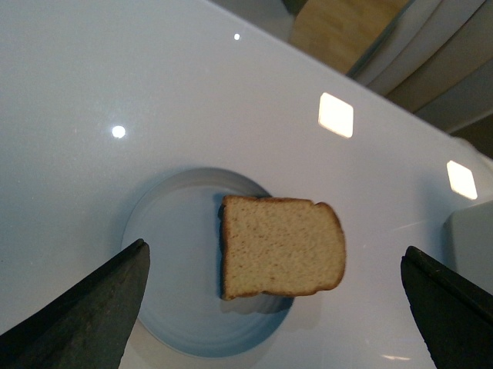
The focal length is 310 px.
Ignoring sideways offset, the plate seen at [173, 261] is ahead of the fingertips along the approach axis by 16.4 cm.
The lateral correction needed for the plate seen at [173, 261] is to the left.
